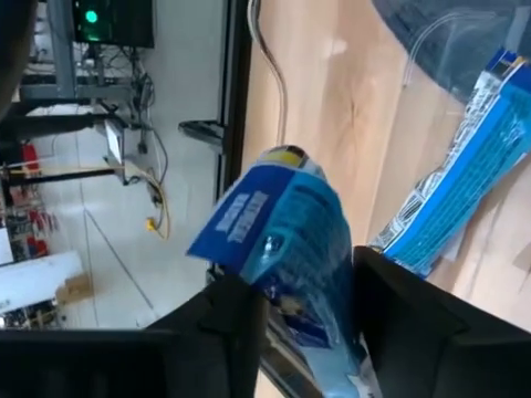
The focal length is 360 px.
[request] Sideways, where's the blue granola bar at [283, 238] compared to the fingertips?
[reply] Left by 0.9 cm
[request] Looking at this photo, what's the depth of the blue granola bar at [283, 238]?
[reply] 7.4 cm
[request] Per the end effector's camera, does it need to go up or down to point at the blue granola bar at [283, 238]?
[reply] Up
